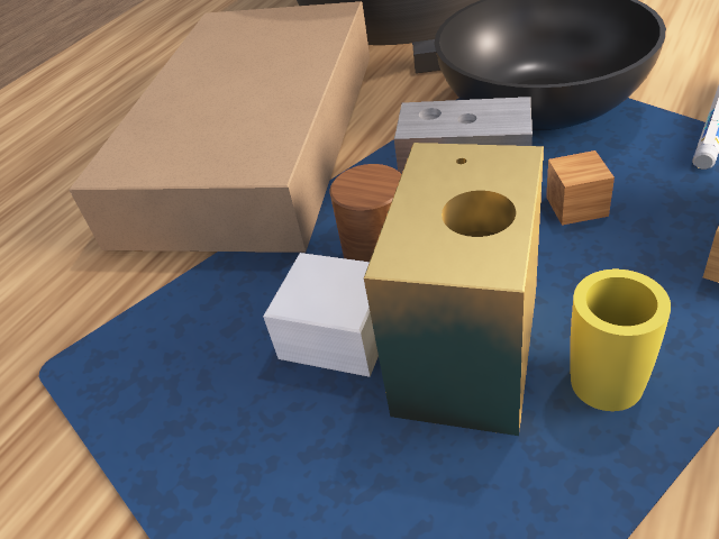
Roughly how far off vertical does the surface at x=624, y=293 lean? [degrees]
1

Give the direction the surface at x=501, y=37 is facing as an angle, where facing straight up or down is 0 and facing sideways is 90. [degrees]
58

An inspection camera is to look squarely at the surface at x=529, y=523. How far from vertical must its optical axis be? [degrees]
0

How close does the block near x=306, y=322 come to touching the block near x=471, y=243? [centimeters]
1.0

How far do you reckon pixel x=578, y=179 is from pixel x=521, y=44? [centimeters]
15.9

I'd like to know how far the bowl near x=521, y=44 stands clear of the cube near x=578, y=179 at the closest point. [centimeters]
3.0

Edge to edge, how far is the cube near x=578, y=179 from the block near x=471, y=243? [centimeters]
4.8

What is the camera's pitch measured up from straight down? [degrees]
47

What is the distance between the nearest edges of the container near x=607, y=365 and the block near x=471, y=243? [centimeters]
1.5

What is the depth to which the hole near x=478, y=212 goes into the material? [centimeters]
1.9

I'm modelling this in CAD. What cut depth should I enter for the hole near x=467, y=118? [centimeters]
0.4

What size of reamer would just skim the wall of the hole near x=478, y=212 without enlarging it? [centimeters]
2.5

